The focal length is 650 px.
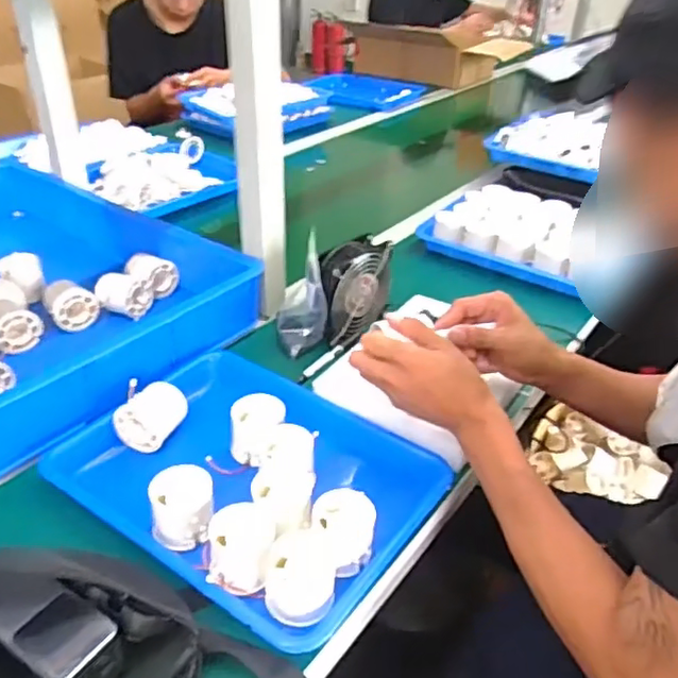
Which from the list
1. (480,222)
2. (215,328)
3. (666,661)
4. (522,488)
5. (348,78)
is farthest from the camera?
(348,78)

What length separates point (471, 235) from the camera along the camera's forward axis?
1.04m

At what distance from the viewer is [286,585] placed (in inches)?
20.40

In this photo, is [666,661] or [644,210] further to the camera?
[644,210]

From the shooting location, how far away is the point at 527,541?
56.9 cm

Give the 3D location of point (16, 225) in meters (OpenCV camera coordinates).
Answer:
(-0.547, -0.192, 1.104)

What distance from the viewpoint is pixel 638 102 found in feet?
1.65

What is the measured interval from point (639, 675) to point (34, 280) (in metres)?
0.81

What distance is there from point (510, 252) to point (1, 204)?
845 millimetres

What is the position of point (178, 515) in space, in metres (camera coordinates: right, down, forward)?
(-0.140, 0.154, 0.565)

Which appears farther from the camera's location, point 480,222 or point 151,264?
point 480,222

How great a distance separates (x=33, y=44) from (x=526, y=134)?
0.90 m

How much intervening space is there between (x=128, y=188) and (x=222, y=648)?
0.89m

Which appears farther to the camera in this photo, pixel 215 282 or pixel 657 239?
pixel 215 282

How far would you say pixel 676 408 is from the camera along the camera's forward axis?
21.56 inches

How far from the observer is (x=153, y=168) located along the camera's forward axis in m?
1.24

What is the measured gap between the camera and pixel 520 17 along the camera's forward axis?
2.42m

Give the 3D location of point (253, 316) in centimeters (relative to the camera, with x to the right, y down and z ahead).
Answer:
(-11.3, -3.0, 86.1)

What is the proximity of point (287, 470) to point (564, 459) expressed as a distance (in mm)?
833

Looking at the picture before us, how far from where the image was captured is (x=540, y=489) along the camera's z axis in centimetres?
56.9

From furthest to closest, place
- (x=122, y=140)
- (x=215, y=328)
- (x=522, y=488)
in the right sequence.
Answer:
(x=122, y=140), (x=215, y=328), (x=522, y=488)

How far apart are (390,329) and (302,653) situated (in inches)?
11.71

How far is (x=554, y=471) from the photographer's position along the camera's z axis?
126.2cm
